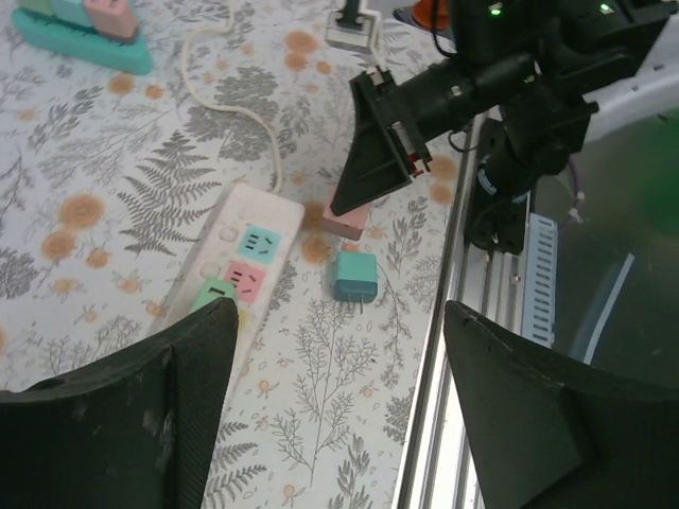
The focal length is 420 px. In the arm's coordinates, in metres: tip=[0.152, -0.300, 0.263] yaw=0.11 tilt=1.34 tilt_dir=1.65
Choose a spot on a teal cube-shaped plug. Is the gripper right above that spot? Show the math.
Teal cube-shaped plug: pixel (354, 267)
Spot straight below the gripper: (298, 401)
Gap right in the picture ~ 0.048 m
Gap up in the picture ~ 0.125 m
Picture right, in the arm's axes = (cos(yaw), sin(yaw)) = (cos(0.11), sin(0.11)) = (0.994, 0.110)
Picture up, in the arm's axes = (-sin(yaw), cos(yaw)) = (-0.110, 0.994)
Move = gap right * picture right + gap up * picture up = 0.048 * (0.994, 0.110) + 0.125 * (-0.110, 0.994) = (0.034, 0.130) m
Target = tip + move = (0.152, -0.300) + (0.034, 0.130) = (0.186, -0.170) m
Distance to move = sqrt(0.034**2 + 0.130**2) = 0.134 m
Lined up (within 0.02 m)? 0.134 >= 0.02, so no
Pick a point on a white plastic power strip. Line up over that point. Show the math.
White plastic power strip: pixel (246, 246)
Spot straight below the gripper: (298, 401)
Gap right in the picture ~ -0.059 m
Gap up in the picture ~ 0.135 m
Picture right, in the arm's axes = (cos(yaw), sin(yaw)) = (cos(0.11), sin(0.11)) = (0.994, 0.110)
Picture up, in the arm's axes = (-sin(yaw), cos(yaw)) = (-0.110, 0.994)
Move = gap right * picture right + gap up * picture up = -0.059 * (0.994, 0.110) + 0.135 * (-0.110, 0.994) = (-0.073, 0.128) m
Target = tip + move = (0.152, -0.300) + (-0.073, 0.128) = (0.079, -0.172) m
Distance to move = sqrt((-0.073)**2 + 0.128**2) = 0.147 m
Lined up before the move (within 0.02 m)? 0.147 >= 0.02, so no
